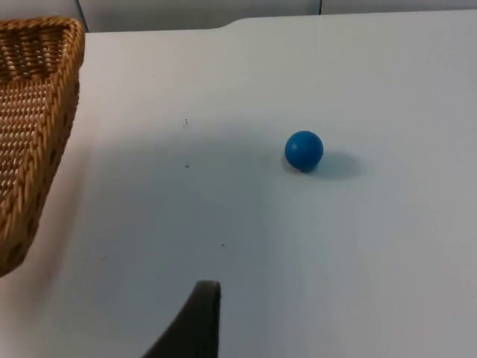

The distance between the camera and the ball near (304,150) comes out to 49.5 cm.
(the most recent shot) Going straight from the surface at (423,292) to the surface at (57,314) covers 33.8 cm.
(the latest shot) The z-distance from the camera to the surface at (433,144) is 53.9 cm.
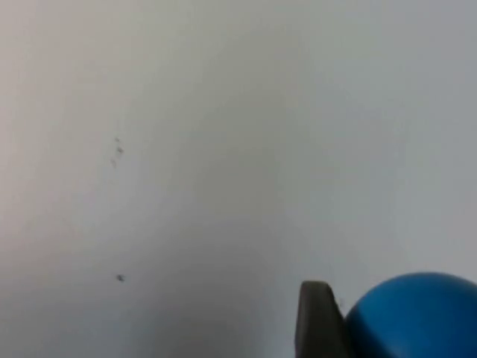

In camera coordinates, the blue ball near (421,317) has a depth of 9.6 cm.
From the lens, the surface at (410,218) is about 29.2 cm away.
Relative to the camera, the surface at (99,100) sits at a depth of 29.7 cm.
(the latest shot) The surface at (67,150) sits 29.7 cm from the camera.
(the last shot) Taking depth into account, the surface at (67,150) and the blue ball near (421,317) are 25.6 cm apart.
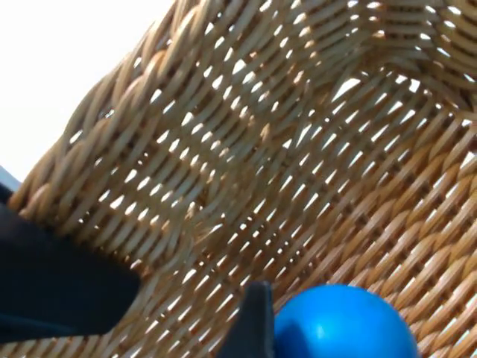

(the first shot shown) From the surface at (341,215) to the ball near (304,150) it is 8.1 cm.
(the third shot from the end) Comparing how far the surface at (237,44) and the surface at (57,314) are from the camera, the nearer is the surface at (57,314).
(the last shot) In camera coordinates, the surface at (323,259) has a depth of 20.5 cm.
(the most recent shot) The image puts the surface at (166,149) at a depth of 16.0 cm.
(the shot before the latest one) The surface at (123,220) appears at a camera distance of 29.5 cm.
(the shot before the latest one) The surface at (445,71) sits 29.2 cm from the camera.
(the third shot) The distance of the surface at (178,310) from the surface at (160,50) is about 11.0 cm.
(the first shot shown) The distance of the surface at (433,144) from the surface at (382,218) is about 13.2 cm.
